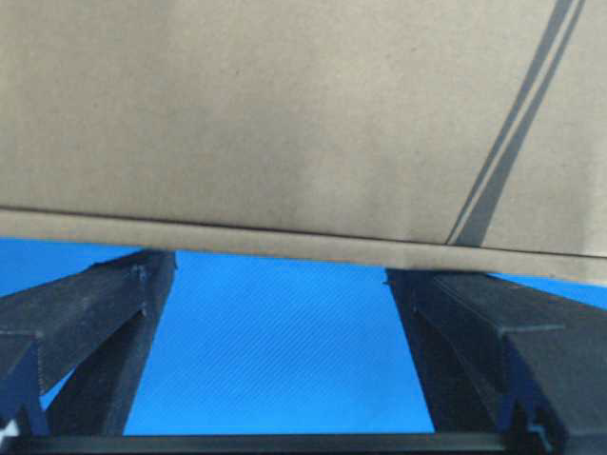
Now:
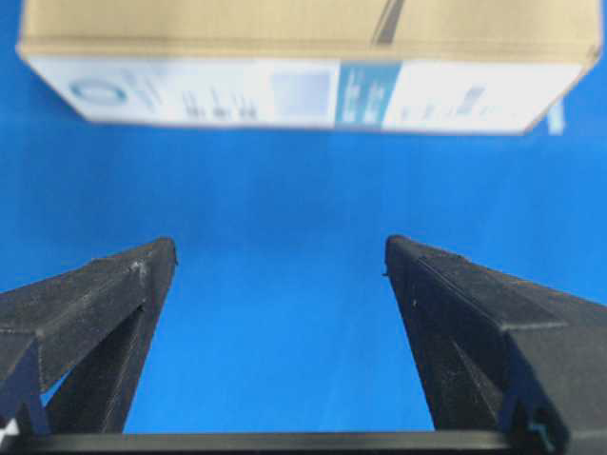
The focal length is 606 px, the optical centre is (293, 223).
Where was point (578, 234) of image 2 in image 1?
out of view
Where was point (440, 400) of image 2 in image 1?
on the gripper
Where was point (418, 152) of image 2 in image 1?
hidden
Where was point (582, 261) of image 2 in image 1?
out of view
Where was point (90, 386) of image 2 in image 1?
on the gripper
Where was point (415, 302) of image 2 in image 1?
on the gripper
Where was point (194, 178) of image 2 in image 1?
hidden
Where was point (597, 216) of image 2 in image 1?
out of view
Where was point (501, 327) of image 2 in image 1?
on the gripper
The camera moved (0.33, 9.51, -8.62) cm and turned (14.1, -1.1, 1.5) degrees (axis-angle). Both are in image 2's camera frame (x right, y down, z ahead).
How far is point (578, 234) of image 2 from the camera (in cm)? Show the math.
Match in image 1: out of view, so can't triangulate
Estimated depth ≈ 27.0 cm
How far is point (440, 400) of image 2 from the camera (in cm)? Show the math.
Match in image 1: it moves with the camera, so can't triangulate
Estimated depth ≈ 12.7 cm
